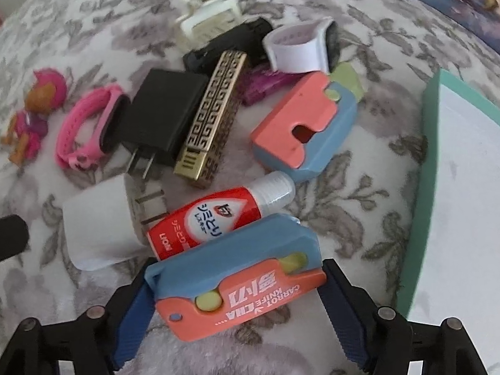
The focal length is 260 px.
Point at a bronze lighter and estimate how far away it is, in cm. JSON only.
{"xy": [213, 119], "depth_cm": 12.9}
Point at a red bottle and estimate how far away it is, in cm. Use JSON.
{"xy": [216, 220], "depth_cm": 11.6}
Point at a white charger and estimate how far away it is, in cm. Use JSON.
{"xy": [100, 228], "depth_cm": 11.3}
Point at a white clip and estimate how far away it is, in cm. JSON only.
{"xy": [208, 11], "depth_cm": 15.1}
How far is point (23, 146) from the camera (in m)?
0.146
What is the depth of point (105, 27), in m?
0.210
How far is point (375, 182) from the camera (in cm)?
13.8
